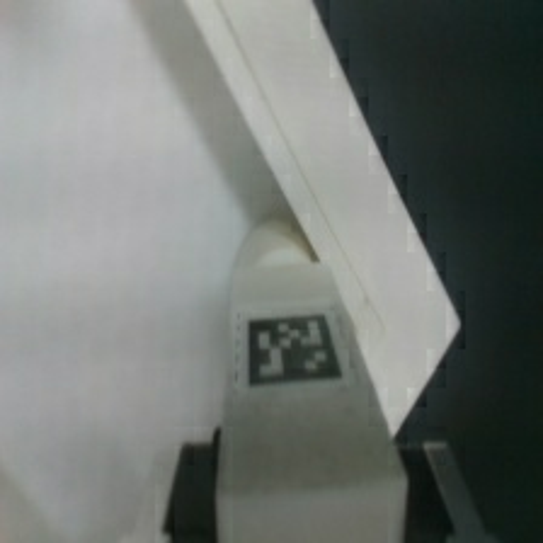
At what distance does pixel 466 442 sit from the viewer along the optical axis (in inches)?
6.84

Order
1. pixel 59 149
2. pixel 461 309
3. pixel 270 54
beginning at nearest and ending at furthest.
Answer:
pixel 270 54 < pixel 59 149 < pixel 461 309

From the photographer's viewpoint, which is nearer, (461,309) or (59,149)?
(59,149)

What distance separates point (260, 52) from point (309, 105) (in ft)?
0.056

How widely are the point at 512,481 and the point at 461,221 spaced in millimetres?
79

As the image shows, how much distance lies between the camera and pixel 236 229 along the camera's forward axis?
0.479ft

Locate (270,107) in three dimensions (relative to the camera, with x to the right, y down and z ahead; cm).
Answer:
(-0.2, -2.7, 11.6)

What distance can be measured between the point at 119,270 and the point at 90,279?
0.011m

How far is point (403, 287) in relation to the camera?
0.424ft

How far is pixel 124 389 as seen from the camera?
0.499ft

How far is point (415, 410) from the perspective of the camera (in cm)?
16.8

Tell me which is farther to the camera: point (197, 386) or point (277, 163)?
point (197, 386)

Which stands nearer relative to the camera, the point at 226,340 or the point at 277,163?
the point at 277,163

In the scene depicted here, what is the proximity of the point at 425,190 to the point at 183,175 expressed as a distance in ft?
0.311

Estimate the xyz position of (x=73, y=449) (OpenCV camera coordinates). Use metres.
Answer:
(-0.081, 0.041, 0.154)

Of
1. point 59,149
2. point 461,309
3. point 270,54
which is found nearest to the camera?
point 270,54

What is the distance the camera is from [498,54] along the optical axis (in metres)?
0.148

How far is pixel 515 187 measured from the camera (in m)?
0.158

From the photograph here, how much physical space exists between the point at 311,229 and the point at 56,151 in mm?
91

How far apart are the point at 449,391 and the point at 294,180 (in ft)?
0.320

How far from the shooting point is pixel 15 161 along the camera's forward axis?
136 millimetres

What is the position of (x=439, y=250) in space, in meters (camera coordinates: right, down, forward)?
(0.068, -0.004, 0.158)

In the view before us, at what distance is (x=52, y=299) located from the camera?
144mm
